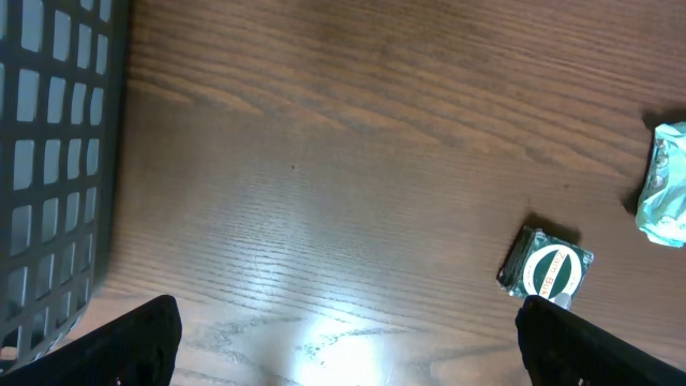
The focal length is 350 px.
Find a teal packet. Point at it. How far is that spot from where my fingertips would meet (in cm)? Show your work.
Where the fingertips would meet: pixel (342, 317), depth ≈ 9.5 cm
Teal packet: pixel (660, 214), depth ≈ 32.1 cm
Ahead = object depth − fingertip depth = 32.1 − 9.5 = 22.6 cm
Right of the fingertips ≈ 29.4 cm
Down from the fingertips ≈ -1.4 cm
Straight-line distance = √(ahead² + right² + down²) = √(22.6² + 29.4² + (-1.4)²) = 37.1 cm
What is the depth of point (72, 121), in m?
0.218
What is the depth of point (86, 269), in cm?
26.8
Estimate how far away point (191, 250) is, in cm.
31.9
